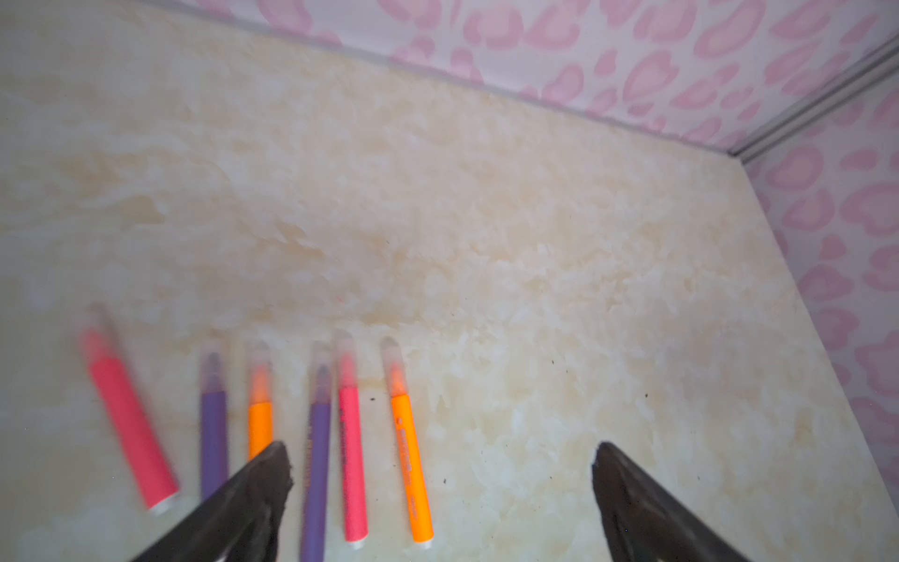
Prompt: How far should the end effector advance along its axis to be level with the purple pen at (213, 399)? Report lengths in cm. Round it.
Response: 10 centimeters

Prompt: How far should the end effector advance along its axis to be level with the orange pen at (407, 441)? Report lengths in cm. Round it.
Response: 11 centimeters

Prompt: How far should the end effector advance along its axis to be level with the pink pen at (344, 346)? Report lengths in cm. Round it.
Response: 15 centimeters

Prompt: lateral offset of the orange pen at (407, 441) from the gripper fingers? Report lengths in cm. Round it.
Response: left: 2 centimeters

Prompt: Does the purple pen at (213, 399) lie on the left-hand or right-hand side of the gripper?
Response: left

Prompt: what's the side-to-side gap from the fingers to the pink pen at (344, 346)
Report lengths in cm. Round it.
Response: left: 7 centimeters

